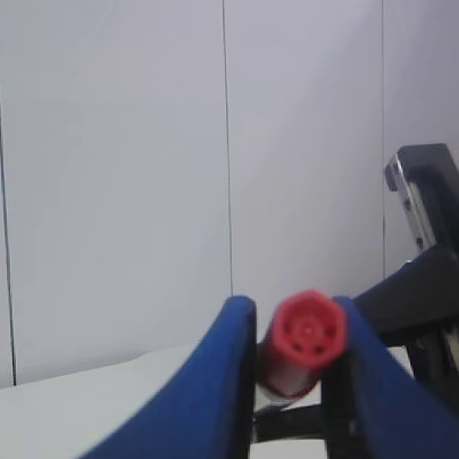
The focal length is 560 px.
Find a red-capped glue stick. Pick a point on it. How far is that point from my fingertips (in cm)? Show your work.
Where the fingertips would meet: pixel (289, 336), depth: about 12.0 cm
Red-capped glue stick: pixel (305, 339), depth: about 9.1 cm
Ahead = object depth - fingertip depth = 9.1 - 12.0 = -2.9 cm
Right of the fingertips: about 0.2 cm
Down from the fingertips: about -0.7 cm
Distance = sqrt(ahead^2 + right^2 + down^2) = sqrt((-2.9)^2 + 0.2^2 + (-0.7)^2) = 3.0 cm
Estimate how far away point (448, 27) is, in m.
1.345
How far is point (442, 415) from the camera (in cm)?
7.6
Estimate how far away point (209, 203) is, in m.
1.085
